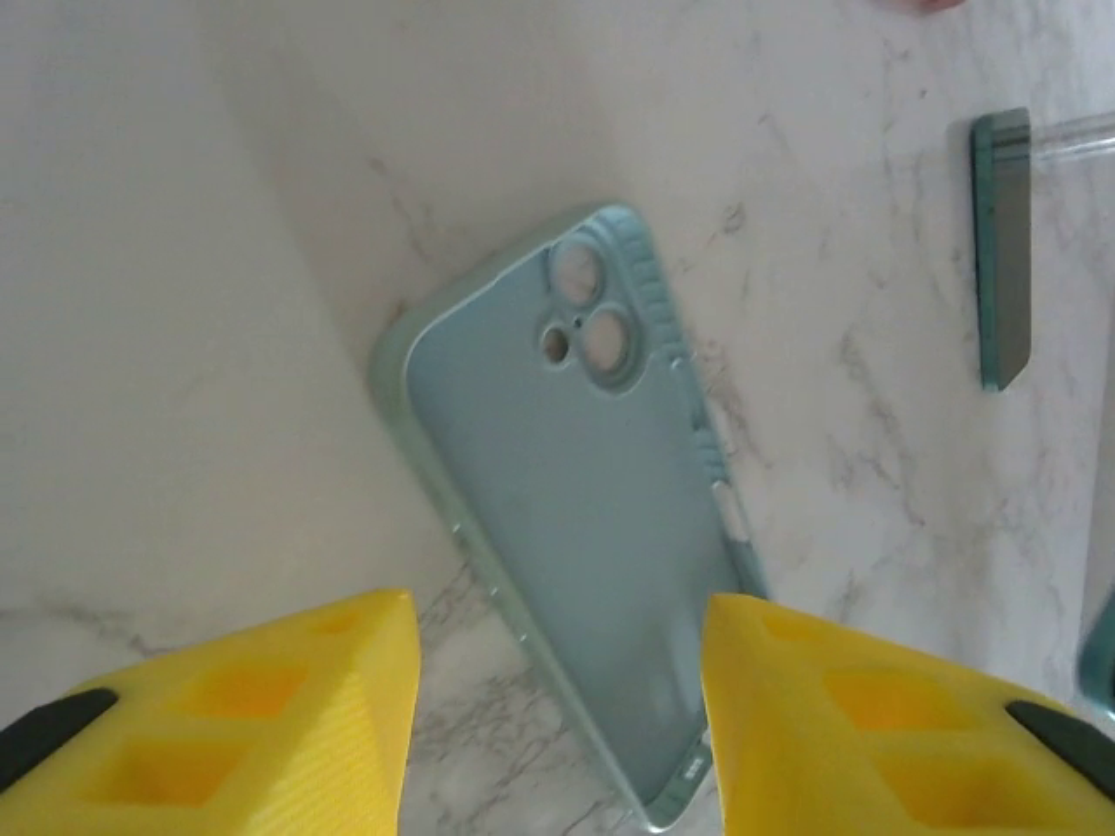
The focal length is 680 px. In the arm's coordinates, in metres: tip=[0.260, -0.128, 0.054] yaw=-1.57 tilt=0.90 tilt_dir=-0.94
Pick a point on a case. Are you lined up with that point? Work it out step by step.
Case: at (575, 505)
Spot straight below the gripper: (392, 566)
Offset right in the image: about 0.046 m
Offset up in the image: about 0.006 m
Image right, in the arm's axes = (cos(yaw), sin(yaw)) = (cos(-1.57), sin(-1.57)) = (0.001, -1.000)
Image up, in the arm's axes = (-sin(yaw), cos(yaw)) = (1.000, 0.001)
Move = offset right * image right + offset up * image up = 0.046 * (0.001, -1.000) + 0.006 * (1.000, 0.001) = (0.006, -0.046) m
Goal = tip + move = (0.260, -0.128) + (0.006, -0.046) = (0.266, -0.174) m
Length of the move = sqrt(0.006^2 + (-0.046)^2) = 0.046 m
Lined up (within 0.02 m)? 0.046 >= 0.02, so no
